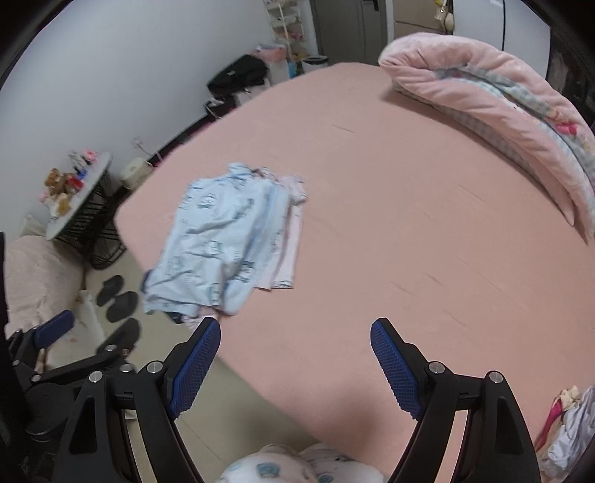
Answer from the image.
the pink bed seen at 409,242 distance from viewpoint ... 14 inches
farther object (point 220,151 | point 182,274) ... Point 220,151
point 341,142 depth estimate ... 21 inches
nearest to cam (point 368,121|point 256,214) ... Point 256,214
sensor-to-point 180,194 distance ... 20 inches
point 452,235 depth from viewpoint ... 14 inches
